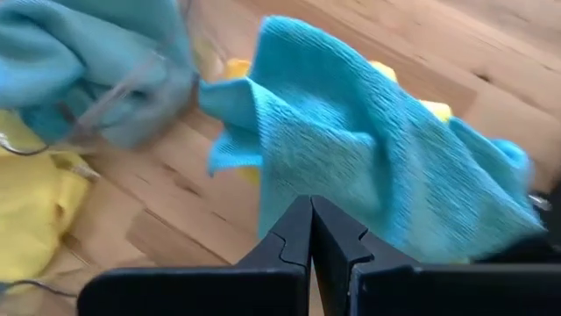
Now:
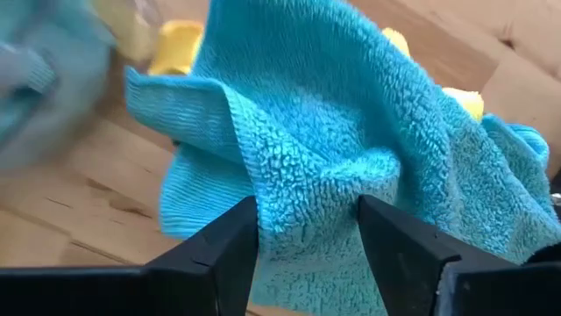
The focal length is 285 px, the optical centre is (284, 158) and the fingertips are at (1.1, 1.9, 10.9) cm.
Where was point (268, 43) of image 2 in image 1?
[289, 66]
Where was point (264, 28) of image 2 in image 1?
[287, 54]
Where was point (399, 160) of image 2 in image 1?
[374, 139]
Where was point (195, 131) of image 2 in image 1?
[234, 113]
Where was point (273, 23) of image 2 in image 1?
[292, 51]
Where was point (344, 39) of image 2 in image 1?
[334, 58]
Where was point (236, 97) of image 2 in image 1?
[257, 87]
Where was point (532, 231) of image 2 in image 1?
[502, 215]
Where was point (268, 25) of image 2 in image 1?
[289, 53]
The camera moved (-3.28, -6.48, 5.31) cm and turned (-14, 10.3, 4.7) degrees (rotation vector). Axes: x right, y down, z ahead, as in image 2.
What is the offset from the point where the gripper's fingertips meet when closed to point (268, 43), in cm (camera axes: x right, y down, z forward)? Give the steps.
In image 1: (289, 66)
Lens distortion: small
With the camera's turn undone = (289, 66) rotated by (14, -10.3, -4.7) degrees = (223, -20)
Shift in y = -20 - 43 = -63 px
Pixels from centre = -20 - 158 = -178 px
Depth = (focal length · move down - pixels from centre · move ahead) / shift = (285 · (-6.48) - (-178) · 5.31) / (-63) = (-1846.8 - (-945.18)) / (-63) = -901.62 / (-63) = 14.3 cm
Right of the camera = (x - centre x) · depth / focal length = (268 - 284) · 14.3 / 285 = -0.8 cm
Down from the camera = (y - centre y) · depth / focal length = (43 - 158) · 14.3 / 285 = -5.8 cm
Offset = (right, down, depth) - fingertips = (-0.8, -5.8, 14.3) - (1.1, 1.9, 10.9) = (-1.9, -7.7, 3.4) cm
Would closing now pinch that exact spot? no
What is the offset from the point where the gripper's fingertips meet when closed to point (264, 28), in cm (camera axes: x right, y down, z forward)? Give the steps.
In image 1: (287, 54)
Lens distortion: small
With the camera's turn undone = (287, 54) rotated by (14, -10.3, -4.7) degrees = (219, -35)
Shift in y = -35 - 28 = -63 px
Pixels from centre = -35 - 158 = -193 px
Depth = (focal length · move down - pixels from centre · move ahead) / shift = (285 · (-6.48) - (-193) · 5.31) / (-63) = (-1846.8 - (-1024.83)) / (-63) = -821.97 / (-63) = 13.0 cm
Right of the camera = (x - centre x) · depth / focal length = (264 - 284) · 13.0 / 285 = -0.9 cm
Down from the camera = (y - centre y) · depth / focal length = (28 - 158) · 13.0 / 285 = -5.9 cm
Offset = (right, down, depth) - fingertips = (-0.9, -5.9, 13.0) - (1.1, 1.9, 10.9) = (-2.0, -7.8, 2.1) cm
Would closing now pinch that exact spot? no
